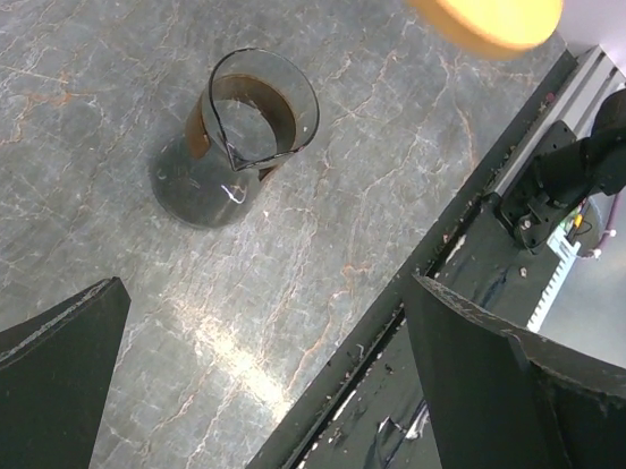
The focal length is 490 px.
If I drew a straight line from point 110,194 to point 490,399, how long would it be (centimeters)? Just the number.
32.7

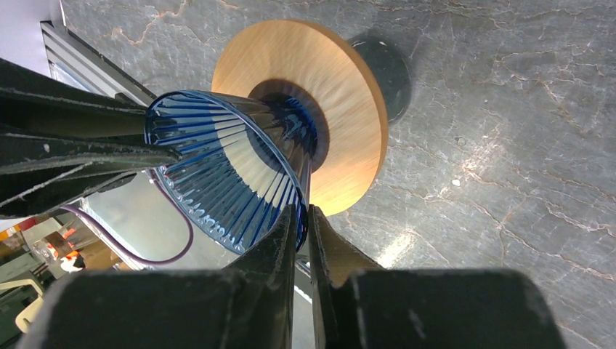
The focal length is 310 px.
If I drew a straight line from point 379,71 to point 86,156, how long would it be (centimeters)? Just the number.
23.8

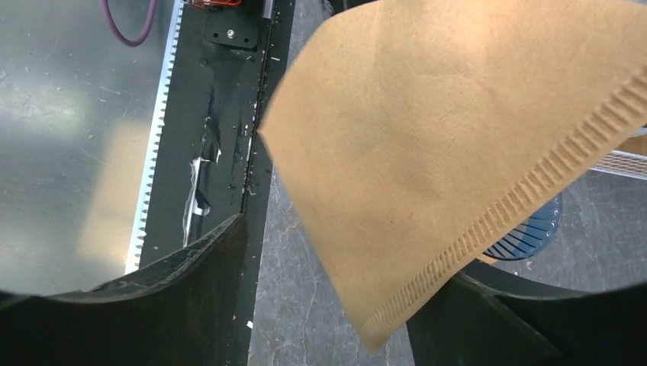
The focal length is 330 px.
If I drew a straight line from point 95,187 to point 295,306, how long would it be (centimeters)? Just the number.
28.8

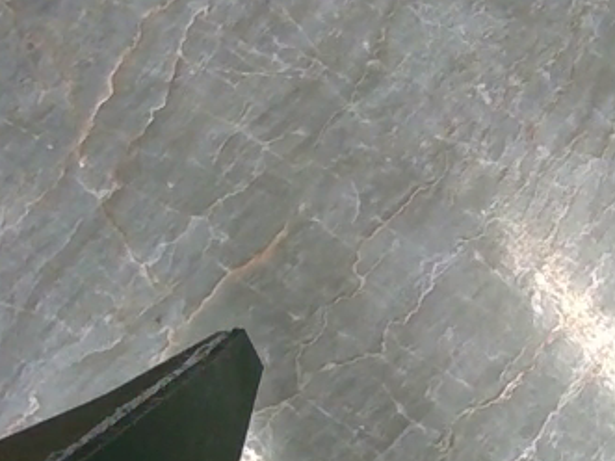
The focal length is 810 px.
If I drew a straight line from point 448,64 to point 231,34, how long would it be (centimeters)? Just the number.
9.9

